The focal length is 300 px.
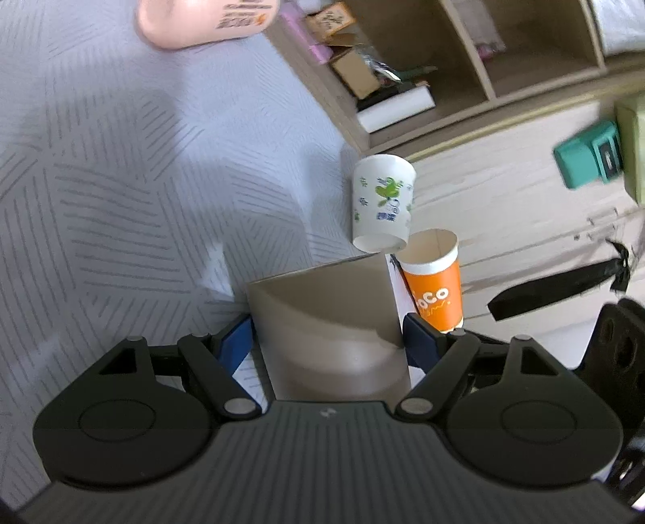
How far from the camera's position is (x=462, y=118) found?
0.542 meters

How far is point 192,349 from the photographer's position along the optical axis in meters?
0.085

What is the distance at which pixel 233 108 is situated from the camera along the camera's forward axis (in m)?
0.194

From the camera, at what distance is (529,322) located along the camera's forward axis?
3.388 feet

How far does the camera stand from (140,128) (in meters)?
0.128

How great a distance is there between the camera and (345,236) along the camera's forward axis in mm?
284

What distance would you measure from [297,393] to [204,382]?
6.7cm

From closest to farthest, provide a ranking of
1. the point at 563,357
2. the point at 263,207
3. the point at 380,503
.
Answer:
the point at 380,503 → the point at 263,207 → the point at 563,357

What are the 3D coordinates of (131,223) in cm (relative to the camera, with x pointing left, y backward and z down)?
(9.0, -11.7, -1.2)

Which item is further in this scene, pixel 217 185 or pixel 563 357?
pixel 563 357

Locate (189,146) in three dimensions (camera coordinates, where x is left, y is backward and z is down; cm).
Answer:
(8.0, -15.6, -6.0)

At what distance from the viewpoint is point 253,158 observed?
7.92 inches

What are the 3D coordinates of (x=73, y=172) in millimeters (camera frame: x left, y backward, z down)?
(111, -94, -34)

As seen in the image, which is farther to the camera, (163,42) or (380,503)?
(163,42)

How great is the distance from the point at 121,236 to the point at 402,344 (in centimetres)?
13.7

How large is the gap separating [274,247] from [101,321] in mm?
123

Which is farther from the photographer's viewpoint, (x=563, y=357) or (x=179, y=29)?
(x=563, y=357)

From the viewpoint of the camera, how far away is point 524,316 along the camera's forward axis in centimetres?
100.7

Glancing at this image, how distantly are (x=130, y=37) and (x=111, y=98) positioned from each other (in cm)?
5.6

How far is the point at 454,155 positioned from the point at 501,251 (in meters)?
0.344

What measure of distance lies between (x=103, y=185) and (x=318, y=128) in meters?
0.227

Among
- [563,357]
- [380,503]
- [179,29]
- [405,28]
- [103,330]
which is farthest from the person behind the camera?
[563,357]

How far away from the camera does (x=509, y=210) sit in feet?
2.027
